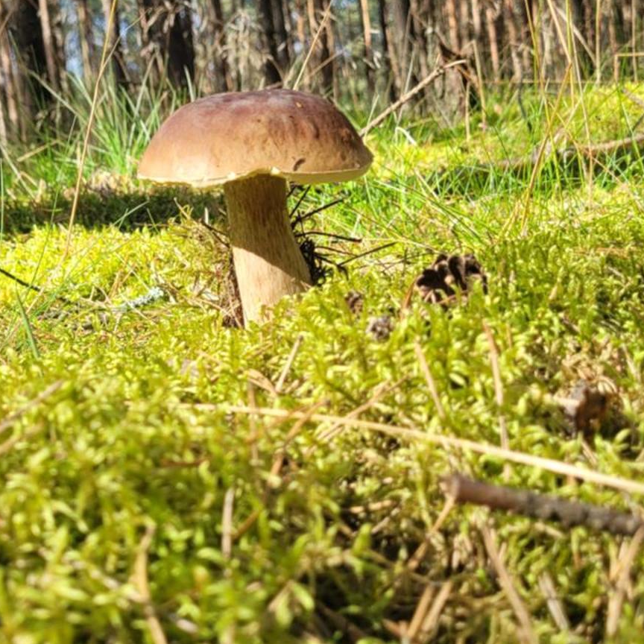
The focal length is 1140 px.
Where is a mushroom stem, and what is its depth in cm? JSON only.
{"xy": [263, 243], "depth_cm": 53.2}
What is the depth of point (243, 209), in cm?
52.9
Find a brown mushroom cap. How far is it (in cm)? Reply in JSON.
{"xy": [254, 140], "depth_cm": 49.8}
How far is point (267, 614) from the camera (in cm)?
30.4
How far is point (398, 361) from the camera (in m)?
0.411
